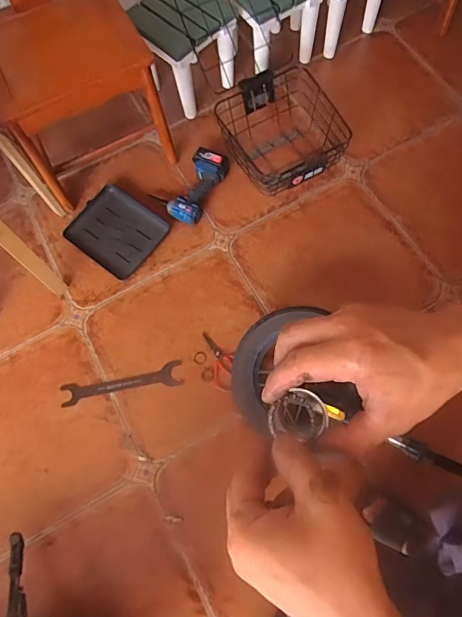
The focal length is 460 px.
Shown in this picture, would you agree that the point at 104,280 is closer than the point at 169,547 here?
No

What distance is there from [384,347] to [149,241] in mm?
1183

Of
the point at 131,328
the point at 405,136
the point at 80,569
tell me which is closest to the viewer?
the point at 80,569

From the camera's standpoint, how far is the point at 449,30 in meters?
1.53

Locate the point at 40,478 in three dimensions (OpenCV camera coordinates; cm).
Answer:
(-49.0, 43.5, 120.5)

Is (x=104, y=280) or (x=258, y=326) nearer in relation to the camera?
(x=258, y=326)

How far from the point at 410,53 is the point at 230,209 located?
865mm

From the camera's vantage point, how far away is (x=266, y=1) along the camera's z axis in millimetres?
1319

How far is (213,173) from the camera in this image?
1399 mm

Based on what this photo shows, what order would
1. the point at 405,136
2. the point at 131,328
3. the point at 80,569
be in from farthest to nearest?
the point at 405,136 > the point at 131,328 > the point at 80,569

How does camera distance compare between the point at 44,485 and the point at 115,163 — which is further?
the point at 115,163

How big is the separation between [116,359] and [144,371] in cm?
8.8

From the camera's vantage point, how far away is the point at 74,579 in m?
1.12

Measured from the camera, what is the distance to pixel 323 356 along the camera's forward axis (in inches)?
11.30

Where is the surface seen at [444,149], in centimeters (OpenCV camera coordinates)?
(67.4, -50.3, 142.3)

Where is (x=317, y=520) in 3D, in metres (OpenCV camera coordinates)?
(0.047, 0.116, 0.255)

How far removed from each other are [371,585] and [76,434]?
1.12 meters

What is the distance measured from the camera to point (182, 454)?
1.21 metres

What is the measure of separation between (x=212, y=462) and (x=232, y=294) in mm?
462

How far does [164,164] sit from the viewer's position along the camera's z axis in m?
1.45

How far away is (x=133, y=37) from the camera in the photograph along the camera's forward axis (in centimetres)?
114.2

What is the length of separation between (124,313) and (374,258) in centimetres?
74.7

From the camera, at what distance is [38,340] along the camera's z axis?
51.54 inches
